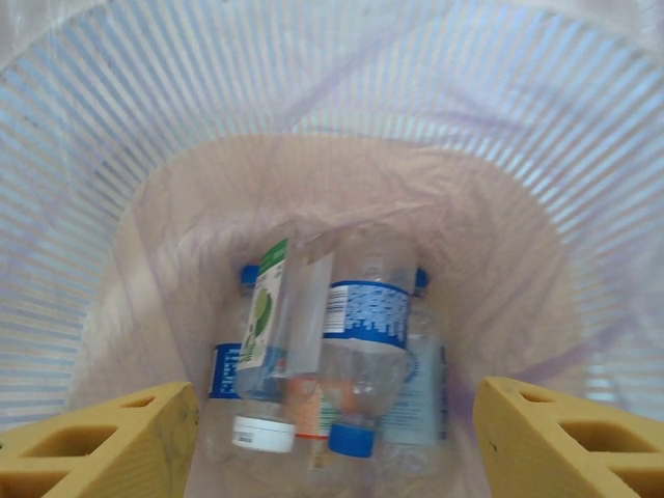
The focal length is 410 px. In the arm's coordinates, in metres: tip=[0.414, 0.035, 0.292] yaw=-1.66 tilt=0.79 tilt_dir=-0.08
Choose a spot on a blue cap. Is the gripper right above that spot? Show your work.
Blue cap: pixel (352, 440)
Going straight down, the gripper lands at: (339, 398)
Offset right in the image ≈ 0.008 m
Offset up in the image ≈ -0.026 m
Image right, in the arm's axes = (cos(yaw), sin(yaw)) = (cos(-1.66), sin(-1.66)) = (-0.089, -0.996)
Image up, in the arm's axes = (-sin(yaw), cos(yaw)) = (0.996, -0.089)
Move = offset right × image right + offset up × image up = 0.008 × (-0.089, -0.996) + (-0.026) × (0.996, -0.089) = (-0.027, -0.006) m
Target = tip + move = (0.414, 0.035) + (-0.027, -0.006) = (0.387, 0.029) m
Distance to move = √((-0.027)² + (-0.006)²) = 0.028 m
Lined up (within 0.02 m)? 0.028 ≥ 0.02, so no
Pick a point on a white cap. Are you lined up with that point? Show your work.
White cap: pixel (264, 435)
Going straight down, the gripper lands at: (339, 398)
Offset right in the image ≈ -0.047 m
Offset up in the image ≈ -0.021 m
Image right, in the arm's axes = (cos(yaw), sin(yaw)) = (cos(-1.66), sin(-1.66)) = (-0.089, -0.996)
Image up, in the arm's axes = (-sin(yaw), cos(yaw)) = (0.996, -0.089)
Move = offset right × image right + offset up × image up = -0.047 × (-0.089, -0.996) + (-0.021) × (0.996, -0.089) = (-0.017, 0.049) m
Target = tip + move = (0.414, 0.035) + (-0.017, 0.049) = (0.397, 0.084) m
Distance to move = √((-0.017)² + 0.049²) = 0.052 m
Lined up (within 0.02 m)? 0.052 ≥ 0.02, so no
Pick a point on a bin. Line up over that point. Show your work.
Bin: pixel (94, 176)
Going straight down, the gripper lands at: (339, 398)
Offset right in the image ≈ -0.105 m
Offset up in the image ≈ 0.093 m
Image right, in the arm's axes = (cos(yaw), sin(yaw)) = (cos(-1.66), sin(-1.66)) = (-0.089, -0.996)
Image up, in the arm's axes = (-sin(yaw), cos(yaw)) = (0.996, -0.089)
Move = offset right × image right + offset up × image up = -0.105 × (-0.089, -0.996) + 0.093 × (0.996, -0.089) = (0.102, 0.096) m
Target = tip + move = (0.414, 0.035) + (0.102, 0.096) = (0.516, 0.131) m
Distance to move = √(0.102² + 0.096²) = 0.140 m
Lined up before the move (within 0.02 m)? 0.140 ≥ 0.02, so no
